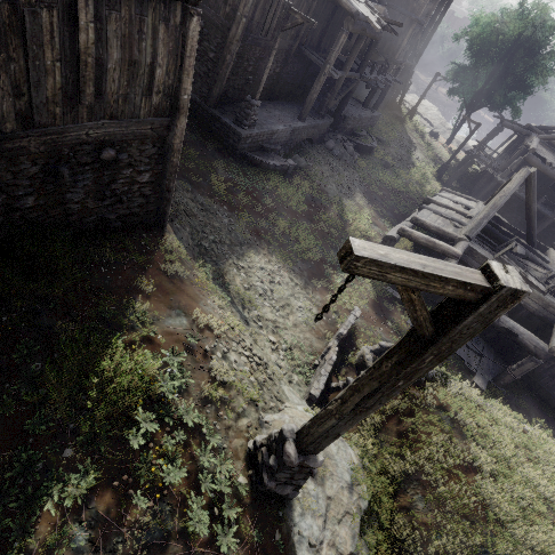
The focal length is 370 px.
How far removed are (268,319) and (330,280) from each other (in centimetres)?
416

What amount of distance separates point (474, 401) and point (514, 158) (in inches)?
1088

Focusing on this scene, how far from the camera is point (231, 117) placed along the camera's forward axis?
16.2 metres

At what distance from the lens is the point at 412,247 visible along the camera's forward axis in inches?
807

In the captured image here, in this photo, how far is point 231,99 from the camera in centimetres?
1705

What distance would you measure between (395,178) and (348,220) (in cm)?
934

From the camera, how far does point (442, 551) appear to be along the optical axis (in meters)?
6.43

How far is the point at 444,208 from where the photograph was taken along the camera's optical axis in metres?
20.4

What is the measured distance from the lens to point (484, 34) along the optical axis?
33547mm

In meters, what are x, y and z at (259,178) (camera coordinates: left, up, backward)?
(0.84, 4.42, -16.11)

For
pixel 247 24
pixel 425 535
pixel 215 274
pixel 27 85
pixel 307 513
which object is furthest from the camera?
pixel 247 24

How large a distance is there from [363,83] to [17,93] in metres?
32.8

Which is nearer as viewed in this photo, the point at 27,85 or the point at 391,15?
the point at 27,85

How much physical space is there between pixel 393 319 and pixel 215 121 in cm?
1128

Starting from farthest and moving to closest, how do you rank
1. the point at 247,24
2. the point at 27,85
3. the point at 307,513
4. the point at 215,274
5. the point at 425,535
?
the point at 247,24 → the point at 215,274 → the point at 425,535 → the point at 307,513 → the point at 27,85

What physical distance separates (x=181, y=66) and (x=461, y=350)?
14.9 metres

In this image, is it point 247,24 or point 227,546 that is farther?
point 247,24

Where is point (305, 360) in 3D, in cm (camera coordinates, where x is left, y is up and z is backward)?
(-80, -248, -1125)

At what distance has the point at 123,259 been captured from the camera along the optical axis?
7627 millimetres

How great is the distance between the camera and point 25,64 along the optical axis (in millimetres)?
4696

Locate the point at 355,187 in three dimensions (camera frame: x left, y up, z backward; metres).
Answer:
(-4.46, 5.24, -21.52)

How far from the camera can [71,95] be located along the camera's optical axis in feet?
17.8

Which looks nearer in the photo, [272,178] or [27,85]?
[27,85]
